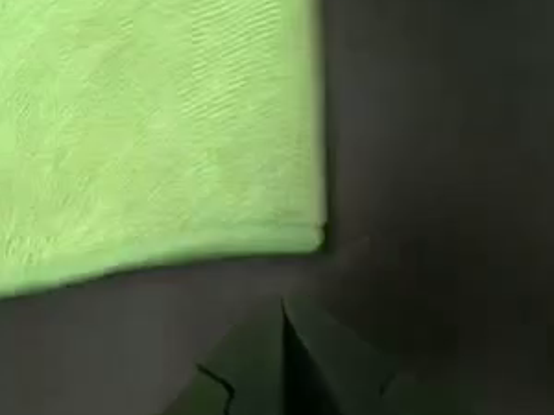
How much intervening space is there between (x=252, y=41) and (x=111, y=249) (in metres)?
0.065

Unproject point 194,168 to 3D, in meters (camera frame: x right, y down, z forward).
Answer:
(-0.021, -0.010, 0.153)

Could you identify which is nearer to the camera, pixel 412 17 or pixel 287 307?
pixel 287 307

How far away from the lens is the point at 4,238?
0.156m

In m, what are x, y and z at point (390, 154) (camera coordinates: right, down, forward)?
(0.028, -0.014, 0.156)

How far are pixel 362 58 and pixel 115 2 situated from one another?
2.66 inches

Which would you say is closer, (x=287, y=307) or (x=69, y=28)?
(x=287, y=307)

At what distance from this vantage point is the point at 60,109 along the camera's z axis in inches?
6.21

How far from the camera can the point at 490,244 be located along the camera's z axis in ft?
0.491

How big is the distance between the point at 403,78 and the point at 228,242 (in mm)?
62

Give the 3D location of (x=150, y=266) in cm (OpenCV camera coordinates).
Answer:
(-3.4, 1.6, 15.6)

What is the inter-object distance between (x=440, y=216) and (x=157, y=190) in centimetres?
7.2

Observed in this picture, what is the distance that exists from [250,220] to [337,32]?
56 mm

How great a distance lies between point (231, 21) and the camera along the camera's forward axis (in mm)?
155

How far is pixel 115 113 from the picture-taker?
15.6 centimetres

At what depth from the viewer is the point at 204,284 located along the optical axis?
0.523 feet

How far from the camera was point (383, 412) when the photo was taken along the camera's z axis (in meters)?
0.065

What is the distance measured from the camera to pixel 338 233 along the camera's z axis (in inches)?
6.12

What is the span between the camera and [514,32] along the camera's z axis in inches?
6.07
